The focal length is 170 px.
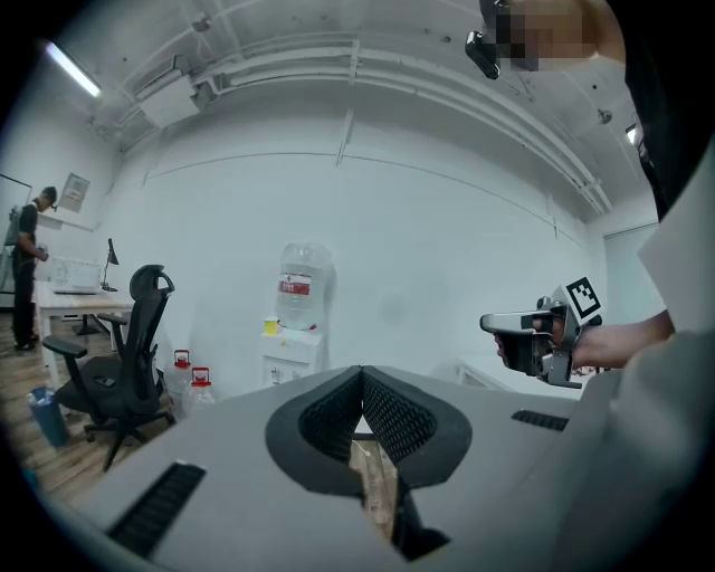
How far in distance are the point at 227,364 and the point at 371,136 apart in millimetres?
2153

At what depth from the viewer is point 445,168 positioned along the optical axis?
117.9 cm

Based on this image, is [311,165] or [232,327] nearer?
[232,327]

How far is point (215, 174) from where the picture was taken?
42.04 inches

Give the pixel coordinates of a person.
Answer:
(25, 268)

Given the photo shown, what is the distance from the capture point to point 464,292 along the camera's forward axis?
1.12 meters

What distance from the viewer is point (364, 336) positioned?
3.485 ft

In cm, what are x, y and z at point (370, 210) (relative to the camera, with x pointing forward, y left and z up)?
(111.7, -8.5, 51.9)

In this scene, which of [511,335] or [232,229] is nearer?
[511,335]

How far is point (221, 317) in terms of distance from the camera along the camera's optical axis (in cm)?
101.9

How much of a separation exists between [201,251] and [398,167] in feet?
5.55

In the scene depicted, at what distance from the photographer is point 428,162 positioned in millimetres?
1172

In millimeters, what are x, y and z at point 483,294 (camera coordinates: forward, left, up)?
(1130, -965, -73)

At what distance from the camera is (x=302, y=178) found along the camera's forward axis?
1.10 m

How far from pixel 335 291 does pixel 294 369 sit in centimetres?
52.2

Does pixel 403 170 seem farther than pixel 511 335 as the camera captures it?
Yes

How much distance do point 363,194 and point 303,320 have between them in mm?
931

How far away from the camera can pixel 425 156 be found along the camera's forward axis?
117.5 cm
